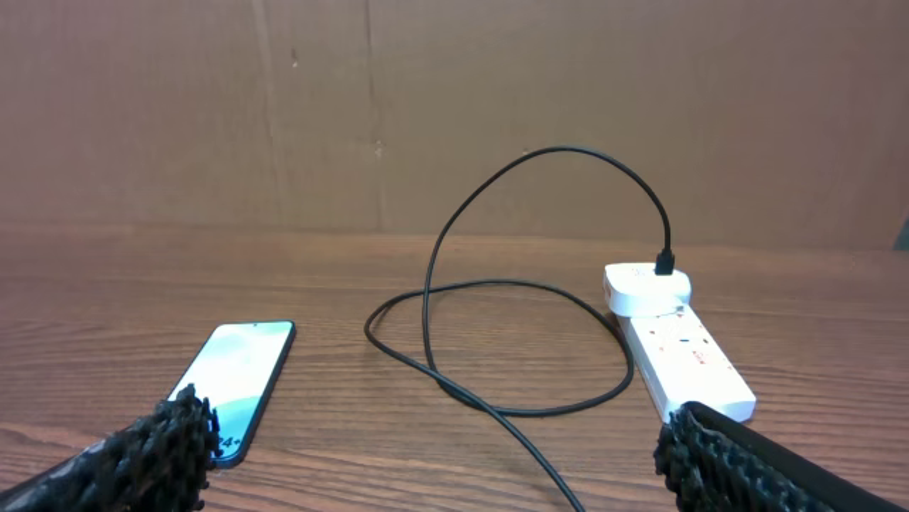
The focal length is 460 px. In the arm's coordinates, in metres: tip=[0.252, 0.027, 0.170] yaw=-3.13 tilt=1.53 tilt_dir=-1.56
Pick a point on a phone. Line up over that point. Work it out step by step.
Phone: at (235, 367)
Where the gripper would land: below the image
Gap right in the image: about -0.179 m
Gap up in the image: about 0.225 m
Image right, in the arm's axes = (cos(yaw), sin(yaw)) = (cos(-3.13), sin(-3.13)) = (-1.000, -0.012)
Image up, in the arm's axes = (-sin(yaw), cos(yaw)) = (0.012, -1.000)
Move = gap right * image right + gap up * image up = -0.179 * (-1.000, -0.012) + 0.225 * (0.012, -1.000) = (0.182, -0.223) m
Goal = tip + move = (0.252, 0.027) + (0.182, -0.223) = (0.434, -0.196) m
Distance to move = sqrt(0.182^2 + (-0.223)^2) = 0.288 m
Lined up before the move (within 0.02 m)? 0.288 >= 0.02, so no
